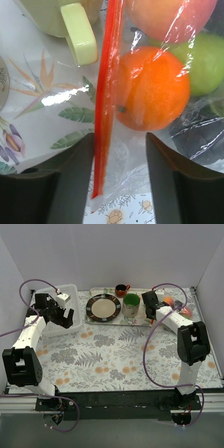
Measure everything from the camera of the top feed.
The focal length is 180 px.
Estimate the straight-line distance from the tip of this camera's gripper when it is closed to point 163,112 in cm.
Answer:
4.4

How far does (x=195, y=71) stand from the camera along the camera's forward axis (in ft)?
0.54

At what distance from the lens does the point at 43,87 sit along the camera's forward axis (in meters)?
0.21

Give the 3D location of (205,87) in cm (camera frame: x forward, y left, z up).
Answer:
(17.2, -9.0, 2.4)

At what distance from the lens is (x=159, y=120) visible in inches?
6.27

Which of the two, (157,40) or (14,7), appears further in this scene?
(14,7)

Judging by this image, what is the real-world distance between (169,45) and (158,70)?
0.093 feet

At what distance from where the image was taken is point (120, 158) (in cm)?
22.9

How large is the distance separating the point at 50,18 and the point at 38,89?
0.304 feet

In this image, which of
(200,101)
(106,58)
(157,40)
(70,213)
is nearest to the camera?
(70,213)

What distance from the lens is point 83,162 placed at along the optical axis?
0.349ft

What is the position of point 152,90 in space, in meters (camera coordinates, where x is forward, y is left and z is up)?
(0.153, -0.034, 0.018)

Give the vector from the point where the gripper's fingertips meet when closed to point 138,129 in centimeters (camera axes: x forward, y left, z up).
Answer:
(2.3, -1.9, 0.5)

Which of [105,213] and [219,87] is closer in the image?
[219,87]

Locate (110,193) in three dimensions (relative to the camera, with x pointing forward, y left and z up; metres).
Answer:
(0.235, 0.001, -0.105)

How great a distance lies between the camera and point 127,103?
0.16m

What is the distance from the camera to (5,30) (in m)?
0.20

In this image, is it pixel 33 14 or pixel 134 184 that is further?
pixel 134 184

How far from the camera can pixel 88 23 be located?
0.12 metres

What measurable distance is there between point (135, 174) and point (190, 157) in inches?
3.38

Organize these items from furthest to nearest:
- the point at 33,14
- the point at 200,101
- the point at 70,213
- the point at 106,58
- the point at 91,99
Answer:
the point at 91,99, the point at 200,101, the point at 33,14, the point at 106,58, the point at 70,213

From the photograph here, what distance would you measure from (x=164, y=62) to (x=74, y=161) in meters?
0.11

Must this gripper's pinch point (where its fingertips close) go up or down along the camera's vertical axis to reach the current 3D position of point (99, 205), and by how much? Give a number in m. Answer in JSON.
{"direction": "down", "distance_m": 0.100}

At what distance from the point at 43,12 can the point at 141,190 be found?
22.3 centimetres

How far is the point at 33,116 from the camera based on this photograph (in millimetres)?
213

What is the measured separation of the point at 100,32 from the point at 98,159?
0.15 meters

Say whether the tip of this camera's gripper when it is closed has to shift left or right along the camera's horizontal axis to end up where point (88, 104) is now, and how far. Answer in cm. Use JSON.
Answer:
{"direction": "left", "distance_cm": 3.4}
